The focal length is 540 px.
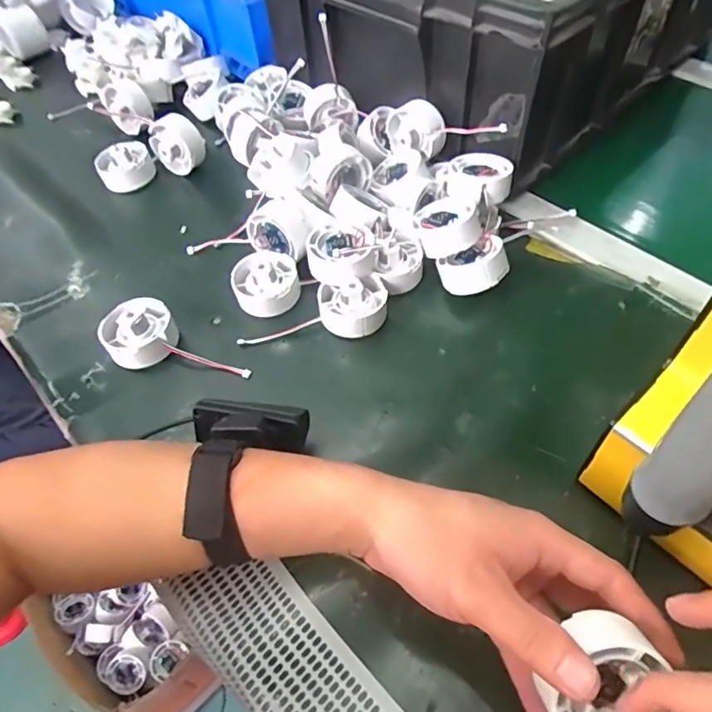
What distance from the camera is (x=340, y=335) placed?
429 millimetres

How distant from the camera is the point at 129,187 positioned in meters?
0.570

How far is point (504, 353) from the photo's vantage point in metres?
0.410

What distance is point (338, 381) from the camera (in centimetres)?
40.2

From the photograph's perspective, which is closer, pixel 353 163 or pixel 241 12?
pixel 353 163

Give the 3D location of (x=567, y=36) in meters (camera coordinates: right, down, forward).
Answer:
(0.160, -0.242, 0.407)

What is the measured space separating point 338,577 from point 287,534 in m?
0.056

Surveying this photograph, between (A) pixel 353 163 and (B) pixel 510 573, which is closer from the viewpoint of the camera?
(B) pixel 510 573

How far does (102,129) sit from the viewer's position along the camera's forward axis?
23.74 inches

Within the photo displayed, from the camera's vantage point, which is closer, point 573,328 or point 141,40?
point 573,328

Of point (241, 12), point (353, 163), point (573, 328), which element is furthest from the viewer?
point (241, 12)

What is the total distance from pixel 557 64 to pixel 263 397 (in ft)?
1.158

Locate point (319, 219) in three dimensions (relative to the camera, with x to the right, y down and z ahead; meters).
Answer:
(-0.030, -0.115, 0.454)

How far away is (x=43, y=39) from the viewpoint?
74.0cm

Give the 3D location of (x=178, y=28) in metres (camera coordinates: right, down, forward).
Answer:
(-0.220, -0.405, 0.665)

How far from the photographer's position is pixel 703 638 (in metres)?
0.249

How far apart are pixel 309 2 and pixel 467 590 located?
0.556 meters

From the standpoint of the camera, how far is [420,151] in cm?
50.6

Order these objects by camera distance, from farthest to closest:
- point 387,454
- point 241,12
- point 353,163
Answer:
point 241,12
point 353,163
point 387,454

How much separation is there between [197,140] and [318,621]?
466 millimetres

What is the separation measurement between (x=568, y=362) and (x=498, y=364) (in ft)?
0.174

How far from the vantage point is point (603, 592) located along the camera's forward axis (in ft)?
0.831

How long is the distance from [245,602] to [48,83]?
73.9cm
